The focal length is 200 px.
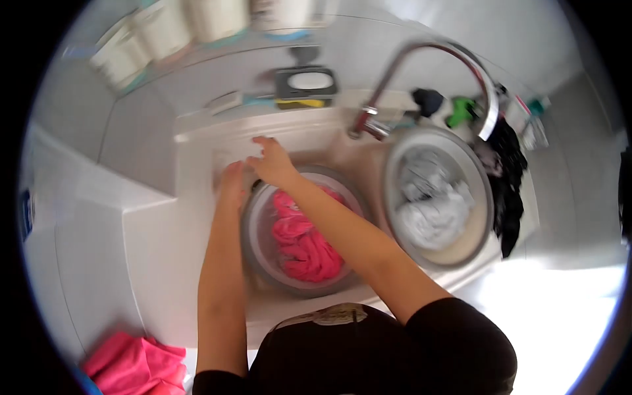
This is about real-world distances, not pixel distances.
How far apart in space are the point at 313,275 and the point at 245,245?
0.217 m

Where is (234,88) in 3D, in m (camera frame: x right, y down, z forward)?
(-0.216, -0.261, 0.387)

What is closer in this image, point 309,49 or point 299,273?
point 309,49

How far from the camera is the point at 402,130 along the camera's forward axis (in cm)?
47.9

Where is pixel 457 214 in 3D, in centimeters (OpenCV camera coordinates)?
(35.4, 4.2, 46.6)

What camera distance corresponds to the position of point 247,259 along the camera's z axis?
0.507 m

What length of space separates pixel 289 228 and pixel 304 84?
0.396m

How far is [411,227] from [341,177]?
335mm

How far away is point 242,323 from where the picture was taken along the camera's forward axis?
0.274 meters

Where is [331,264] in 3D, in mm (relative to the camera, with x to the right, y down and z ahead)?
(16, 194, 582)

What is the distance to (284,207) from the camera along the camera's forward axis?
1.992 feet

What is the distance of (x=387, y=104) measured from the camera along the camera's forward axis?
17.90 inches

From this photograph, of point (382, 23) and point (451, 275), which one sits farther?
point (451, 275)

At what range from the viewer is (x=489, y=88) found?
0.571 feet

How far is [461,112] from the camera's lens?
0.561 meters

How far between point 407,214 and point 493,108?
0.313m

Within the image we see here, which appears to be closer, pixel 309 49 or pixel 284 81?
pixel 309 49

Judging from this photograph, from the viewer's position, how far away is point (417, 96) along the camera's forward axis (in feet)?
1.769

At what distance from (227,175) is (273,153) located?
129 mm

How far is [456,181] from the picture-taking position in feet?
1.663

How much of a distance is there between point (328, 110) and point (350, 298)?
0.495 metres
